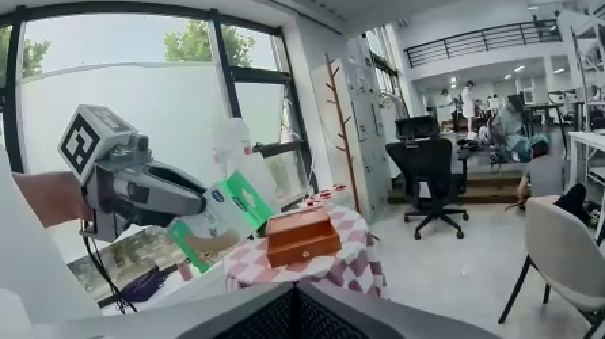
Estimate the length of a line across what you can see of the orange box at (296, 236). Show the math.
Actual span ≈ 25.7 cm
Edge pixels: (267, 243), (334, 228)
Span in pixels = √((334 - 267)² + (243 - 228)²) = 69 px
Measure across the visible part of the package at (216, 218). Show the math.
Actual span ≈ 5.7 cm
Edge pixels: (206, 205), (237, 243)
Span in pixels = √((237 - 206)² + (243 - 205)²) = 49 px
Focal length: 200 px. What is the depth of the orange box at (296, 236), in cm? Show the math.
Depth = focal length · actual span / span in pixels = 200 · 25.7 / 69 = 74.5 cm
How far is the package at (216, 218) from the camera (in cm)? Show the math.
Depth = focal length · actual span / span in pixels = 200 · 5.7 / 49 = 23.3 cm
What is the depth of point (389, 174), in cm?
278.0
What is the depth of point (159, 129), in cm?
136.6
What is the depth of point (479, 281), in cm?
102.8
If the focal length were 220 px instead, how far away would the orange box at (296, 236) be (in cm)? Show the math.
Depth = focal length · actual span / span in pixels = 220 · 25.7 / 69 = 81.9 cm
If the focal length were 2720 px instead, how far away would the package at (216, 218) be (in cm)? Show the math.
Depth = focal length · actual span / span in pixels = 2720 · 5.7 / 49 = 316.4 cm
